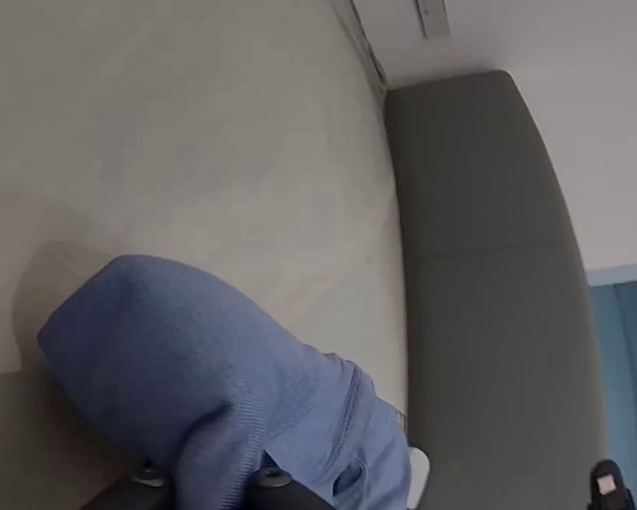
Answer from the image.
I need to know: is the blue short-sleeved shirt at 186,370 over 6 cm from the camera?

Yes

From the camera, how far is pixel 66,480?

Roughly 11.7 cm from the viewpoint.

I need to know: is pixel 328,64 over 32 cm from the camera?

Yes

Is pixel 300,315 less than 27 cm away from where the picture was taken?

No

What's the range from the camera to pixel 288,80?

Maybe 44.9 cm.

Say the depth of pixel 382,2.

I'd say 124.4 cm.

how far apart the blue short-sleeved shirt at 186,370 and pixel 288,80

They're about 41.8 cm apart.

how far away is pixel 81,178 from the camera in this shot

Maybe 15.1 cm.

